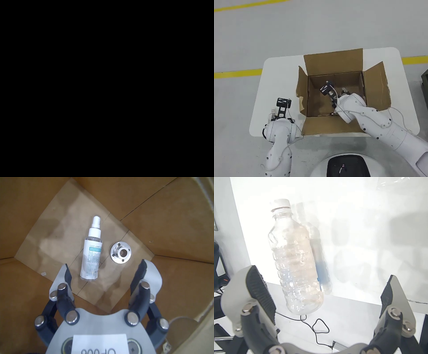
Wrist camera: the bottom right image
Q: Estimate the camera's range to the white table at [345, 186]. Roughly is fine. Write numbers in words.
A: Eighteen centimetres
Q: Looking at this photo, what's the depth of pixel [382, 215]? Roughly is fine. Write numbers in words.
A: Seventeen centimetres
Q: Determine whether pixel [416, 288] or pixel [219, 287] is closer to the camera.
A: Pixel [416, 288]
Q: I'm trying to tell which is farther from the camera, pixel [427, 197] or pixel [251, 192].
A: Pixel [251, 192]
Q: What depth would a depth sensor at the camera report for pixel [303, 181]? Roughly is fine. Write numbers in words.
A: Twenty centimetres
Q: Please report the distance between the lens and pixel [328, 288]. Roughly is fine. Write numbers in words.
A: Twenty-four centimetres
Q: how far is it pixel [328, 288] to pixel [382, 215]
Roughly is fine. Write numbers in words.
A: Fifteen centimetres
